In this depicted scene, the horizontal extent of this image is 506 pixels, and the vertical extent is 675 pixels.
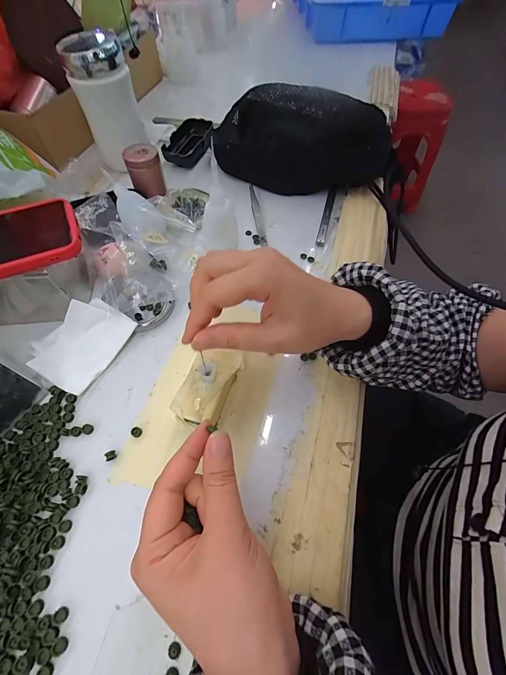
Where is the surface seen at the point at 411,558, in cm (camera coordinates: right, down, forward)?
(16.2, 22.7, 29.7)

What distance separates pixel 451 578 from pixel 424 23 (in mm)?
1100

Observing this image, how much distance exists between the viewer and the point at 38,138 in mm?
413

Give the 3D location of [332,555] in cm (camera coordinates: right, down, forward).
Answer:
(6.0, 16.4, 21.7)

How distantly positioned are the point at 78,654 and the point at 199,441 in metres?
0.168

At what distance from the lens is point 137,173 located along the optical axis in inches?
14.93

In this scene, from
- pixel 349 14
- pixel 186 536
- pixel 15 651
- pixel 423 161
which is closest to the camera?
pixel 186 536

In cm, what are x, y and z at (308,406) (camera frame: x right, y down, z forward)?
(5.3, 6.5, 27.3)

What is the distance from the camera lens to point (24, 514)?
0.223m

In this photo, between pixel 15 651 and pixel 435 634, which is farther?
pixel 435 634

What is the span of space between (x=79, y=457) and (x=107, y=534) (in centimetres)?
6.6

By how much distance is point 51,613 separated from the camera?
0.199m

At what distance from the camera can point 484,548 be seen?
19.0cm

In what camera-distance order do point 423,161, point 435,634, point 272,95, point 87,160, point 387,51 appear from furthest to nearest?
1. point 423,161
2. point 387,51
3. point 87,160
4. point 272,95
5. point 435,634

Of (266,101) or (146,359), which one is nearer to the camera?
(146,359)

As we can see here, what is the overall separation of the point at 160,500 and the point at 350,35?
1086mm

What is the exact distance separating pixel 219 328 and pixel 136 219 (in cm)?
23.9

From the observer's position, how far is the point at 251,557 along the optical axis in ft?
0.491

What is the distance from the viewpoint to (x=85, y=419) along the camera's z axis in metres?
0.264

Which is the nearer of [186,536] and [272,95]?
[186,536]

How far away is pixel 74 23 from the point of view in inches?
15.88

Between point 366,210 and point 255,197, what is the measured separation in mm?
160

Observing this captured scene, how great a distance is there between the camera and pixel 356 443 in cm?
25.8
